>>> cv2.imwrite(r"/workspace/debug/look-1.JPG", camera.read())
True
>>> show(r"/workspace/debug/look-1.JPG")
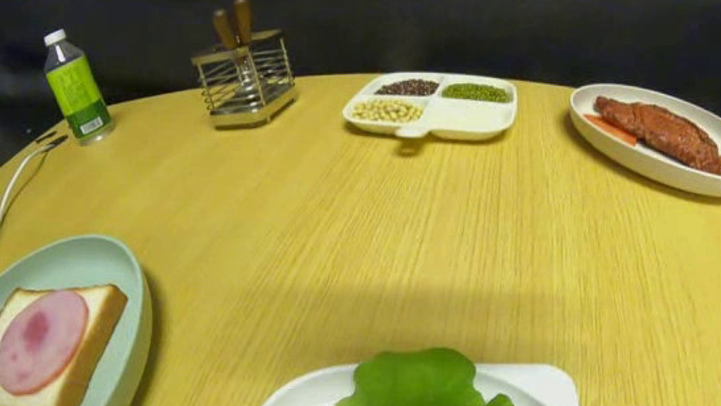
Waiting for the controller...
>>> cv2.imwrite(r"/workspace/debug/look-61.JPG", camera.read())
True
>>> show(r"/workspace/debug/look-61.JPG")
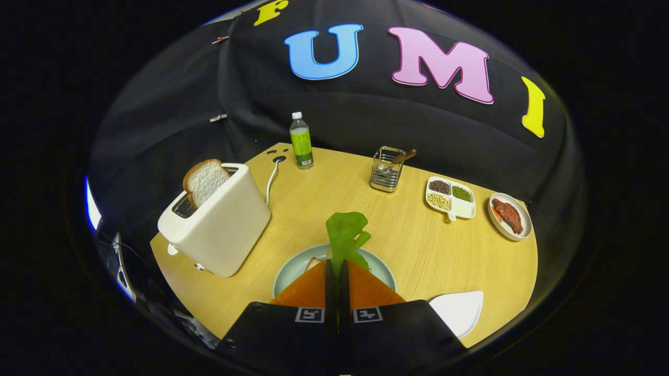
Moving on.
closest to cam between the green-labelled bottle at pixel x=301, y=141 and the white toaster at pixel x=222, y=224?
The closer one is the white toaster.
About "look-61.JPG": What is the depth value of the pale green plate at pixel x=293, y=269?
It's about 264 mm away.
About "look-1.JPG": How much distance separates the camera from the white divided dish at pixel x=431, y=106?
Somewhere near 406 mm.
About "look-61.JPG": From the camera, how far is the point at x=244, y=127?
Around 778 mm.
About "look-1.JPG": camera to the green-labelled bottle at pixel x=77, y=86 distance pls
Maybe 498 mm.
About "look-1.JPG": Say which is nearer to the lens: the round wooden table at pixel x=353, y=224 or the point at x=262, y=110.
The closer one is the round wooden table at pixel x=353, y=224.
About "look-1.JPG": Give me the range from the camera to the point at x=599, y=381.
156 mm, roughly.
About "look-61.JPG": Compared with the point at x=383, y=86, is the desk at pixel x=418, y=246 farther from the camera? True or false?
false
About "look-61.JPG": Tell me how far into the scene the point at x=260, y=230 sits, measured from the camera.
It's about 334 mm away.
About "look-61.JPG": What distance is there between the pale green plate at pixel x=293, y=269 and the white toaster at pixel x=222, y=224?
They're about 149 mm apart.
